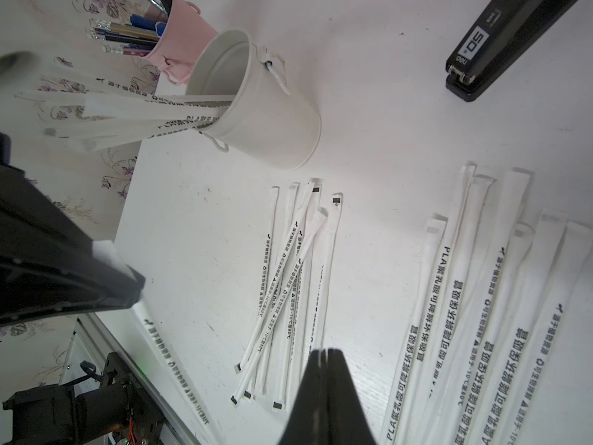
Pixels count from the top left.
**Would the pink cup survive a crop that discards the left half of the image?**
No.

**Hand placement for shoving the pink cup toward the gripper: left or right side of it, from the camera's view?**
Left.

